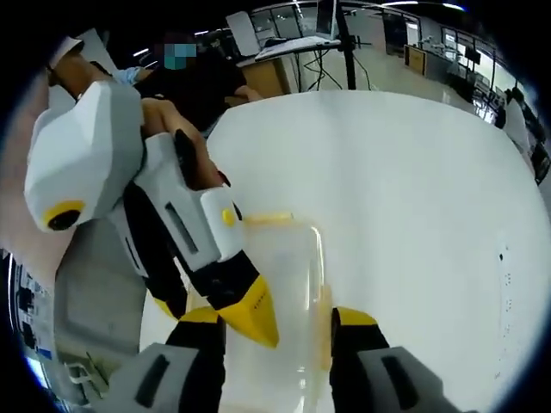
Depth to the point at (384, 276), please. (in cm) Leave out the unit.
16.9

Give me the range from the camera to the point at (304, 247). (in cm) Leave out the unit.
21.0

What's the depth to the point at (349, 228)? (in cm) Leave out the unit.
20.7

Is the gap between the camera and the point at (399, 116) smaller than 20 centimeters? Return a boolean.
False

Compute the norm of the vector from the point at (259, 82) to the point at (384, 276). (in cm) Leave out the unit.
181.7

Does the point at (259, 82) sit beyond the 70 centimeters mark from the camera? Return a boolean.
True

